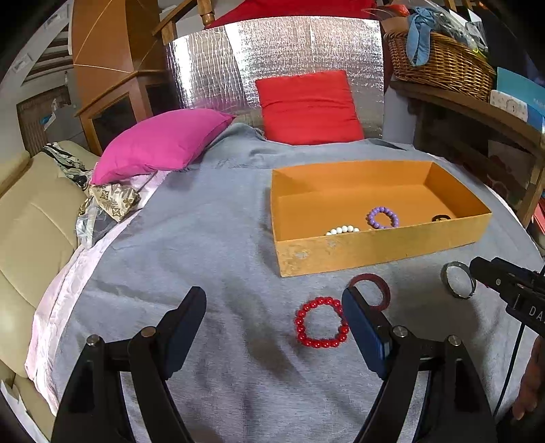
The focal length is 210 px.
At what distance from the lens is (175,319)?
0.08 metres

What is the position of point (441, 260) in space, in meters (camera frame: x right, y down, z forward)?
(0.247, 0.038, 0.229)

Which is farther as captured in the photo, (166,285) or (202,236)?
(202,236)

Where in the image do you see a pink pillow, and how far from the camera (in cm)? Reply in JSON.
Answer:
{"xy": [160, 147], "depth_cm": 40.1}

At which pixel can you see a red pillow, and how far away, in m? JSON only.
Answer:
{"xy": [310, 106], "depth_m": 0.715}

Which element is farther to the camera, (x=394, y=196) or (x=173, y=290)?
(x=394, y=196)

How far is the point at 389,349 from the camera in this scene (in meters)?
0.06

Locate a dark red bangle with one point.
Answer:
(370, 291)

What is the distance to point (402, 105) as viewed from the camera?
77.9 centimetres

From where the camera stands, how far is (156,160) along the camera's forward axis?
39.8 centimetres

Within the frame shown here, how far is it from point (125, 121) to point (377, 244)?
40.22 inches

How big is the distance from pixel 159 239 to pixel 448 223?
0.47 m

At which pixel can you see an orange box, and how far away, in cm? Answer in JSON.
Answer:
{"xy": [375, 245], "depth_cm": 22.7}

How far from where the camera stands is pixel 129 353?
54 mm

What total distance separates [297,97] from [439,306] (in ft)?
2.79

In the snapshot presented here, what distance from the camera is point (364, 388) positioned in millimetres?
144

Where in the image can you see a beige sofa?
[31,232]

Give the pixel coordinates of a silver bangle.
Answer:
[458, 279]

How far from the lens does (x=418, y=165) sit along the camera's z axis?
0.35 metres

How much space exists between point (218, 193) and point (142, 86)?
2.215 feet

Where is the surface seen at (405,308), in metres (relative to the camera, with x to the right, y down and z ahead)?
(0.154, 0.086, 0.195)

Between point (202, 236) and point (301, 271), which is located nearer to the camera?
point (301, 271)

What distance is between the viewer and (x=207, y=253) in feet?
1.04
